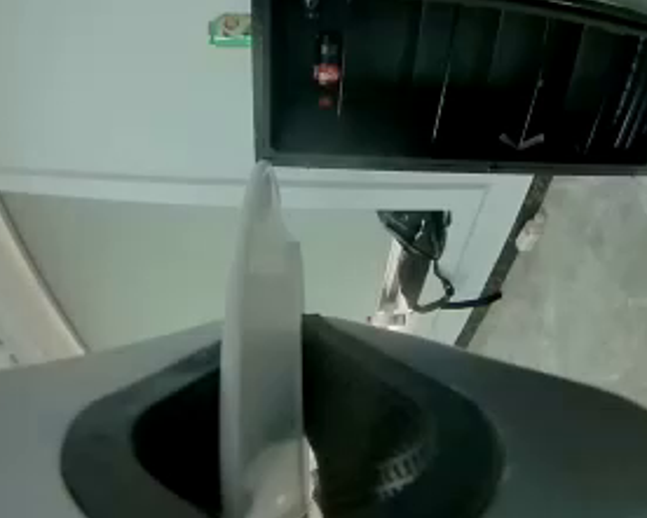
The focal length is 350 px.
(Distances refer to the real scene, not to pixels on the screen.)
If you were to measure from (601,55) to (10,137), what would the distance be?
195.2 cm

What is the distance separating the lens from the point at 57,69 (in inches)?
32.85

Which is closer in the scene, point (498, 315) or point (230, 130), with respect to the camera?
point (230, 130)

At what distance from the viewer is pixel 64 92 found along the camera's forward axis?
89.8 centimetres

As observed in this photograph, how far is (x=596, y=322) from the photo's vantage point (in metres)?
1.070

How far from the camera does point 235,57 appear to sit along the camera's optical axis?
2.773 feet

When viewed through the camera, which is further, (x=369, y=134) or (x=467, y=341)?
(x=467, y=341)

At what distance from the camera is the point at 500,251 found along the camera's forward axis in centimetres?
144.7

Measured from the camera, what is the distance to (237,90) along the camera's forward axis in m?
0.923

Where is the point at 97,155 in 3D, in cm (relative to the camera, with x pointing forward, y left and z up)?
(109.1, 81.3, 32.7)

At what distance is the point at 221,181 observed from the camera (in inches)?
46.58

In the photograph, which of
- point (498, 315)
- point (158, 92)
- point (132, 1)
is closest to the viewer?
point (132, 1)

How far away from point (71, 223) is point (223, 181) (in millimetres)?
984

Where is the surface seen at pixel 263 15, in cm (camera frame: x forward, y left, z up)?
(48.8, 9.9, 40.0)

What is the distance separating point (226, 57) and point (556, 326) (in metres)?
1.479

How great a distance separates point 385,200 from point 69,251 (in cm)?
166.8

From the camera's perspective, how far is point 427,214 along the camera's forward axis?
1.307m

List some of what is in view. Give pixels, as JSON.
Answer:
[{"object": "plate", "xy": [261, 336]}, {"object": "fridge", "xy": [477, 76]}]
